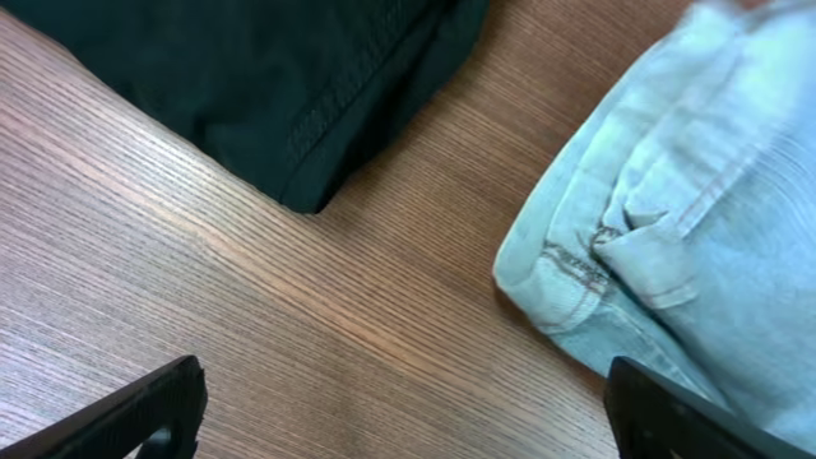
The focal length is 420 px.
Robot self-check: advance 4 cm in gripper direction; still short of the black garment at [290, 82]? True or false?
True.
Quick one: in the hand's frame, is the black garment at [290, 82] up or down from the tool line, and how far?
5.3 cm up.
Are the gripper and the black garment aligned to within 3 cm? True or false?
False.
